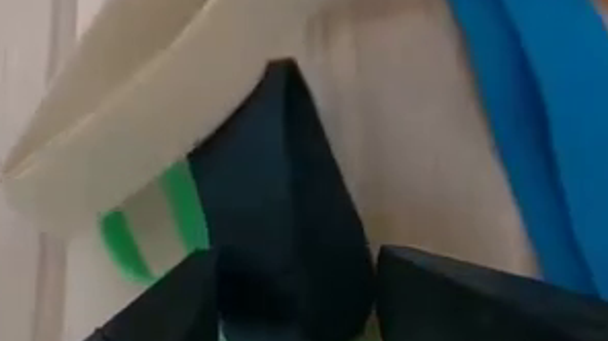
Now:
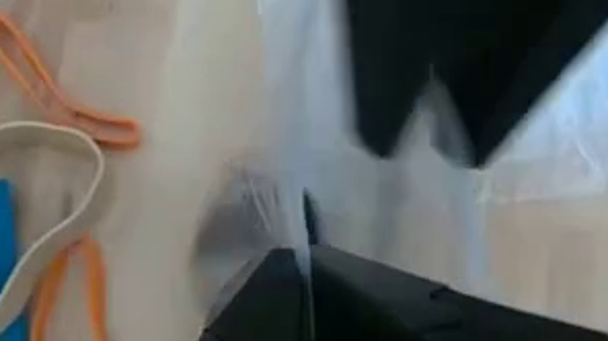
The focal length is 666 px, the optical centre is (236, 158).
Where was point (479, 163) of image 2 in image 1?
moved
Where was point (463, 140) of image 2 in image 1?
moved
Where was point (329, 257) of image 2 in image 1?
on the gripper
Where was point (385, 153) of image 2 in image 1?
moved
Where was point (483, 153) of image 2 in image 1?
moved
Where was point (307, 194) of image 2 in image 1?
out of view
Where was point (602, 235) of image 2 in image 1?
out of view
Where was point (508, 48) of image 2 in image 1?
moved
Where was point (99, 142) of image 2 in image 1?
out of view
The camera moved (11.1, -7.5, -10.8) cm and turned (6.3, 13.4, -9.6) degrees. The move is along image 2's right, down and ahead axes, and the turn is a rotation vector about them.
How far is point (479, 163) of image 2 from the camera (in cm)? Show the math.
Same point in image 1: it moved, so can't triangulate
Depth by eye: about 11.1 cm
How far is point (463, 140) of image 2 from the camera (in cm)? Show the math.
Same point in image 1: it moved, so can't triangulate
Depth by eye: about 11.1 cm
